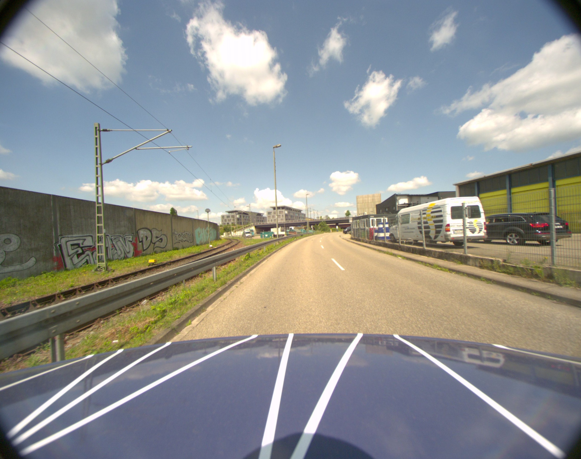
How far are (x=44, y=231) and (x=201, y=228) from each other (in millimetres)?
21717

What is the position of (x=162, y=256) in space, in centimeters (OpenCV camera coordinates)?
(-1048, 205, 1657)

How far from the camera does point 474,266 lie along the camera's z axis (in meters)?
6.97

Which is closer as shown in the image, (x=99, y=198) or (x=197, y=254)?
(x=99, y=198)

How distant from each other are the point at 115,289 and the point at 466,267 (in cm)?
1289

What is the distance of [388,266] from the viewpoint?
8702mm

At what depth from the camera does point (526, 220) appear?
539cm

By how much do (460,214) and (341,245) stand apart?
12.8 m

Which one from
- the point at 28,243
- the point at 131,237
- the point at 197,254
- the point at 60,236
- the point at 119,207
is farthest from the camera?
the point at 197,254

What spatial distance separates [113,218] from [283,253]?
1213 centimetres

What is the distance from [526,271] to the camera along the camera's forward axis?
17.7 ft

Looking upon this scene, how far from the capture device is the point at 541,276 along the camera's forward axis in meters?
5.02

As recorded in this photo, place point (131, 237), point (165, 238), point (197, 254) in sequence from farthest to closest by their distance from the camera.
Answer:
point (165, 238), point (197, 254), point (131, 237)

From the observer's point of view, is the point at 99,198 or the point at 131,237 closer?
the point at 99,198

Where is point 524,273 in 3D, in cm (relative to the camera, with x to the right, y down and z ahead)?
(621, 111, 545)

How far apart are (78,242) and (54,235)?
1360mm

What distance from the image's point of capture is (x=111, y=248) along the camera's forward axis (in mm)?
14011

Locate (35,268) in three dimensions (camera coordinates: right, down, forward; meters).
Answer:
(-11.97, 1.71, 9.55)

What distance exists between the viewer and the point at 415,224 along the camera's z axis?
12375mm

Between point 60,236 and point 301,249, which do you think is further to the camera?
point 301,249

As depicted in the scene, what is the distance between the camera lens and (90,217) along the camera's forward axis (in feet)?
41.0

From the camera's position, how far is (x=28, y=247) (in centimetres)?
932

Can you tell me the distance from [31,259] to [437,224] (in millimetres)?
18378
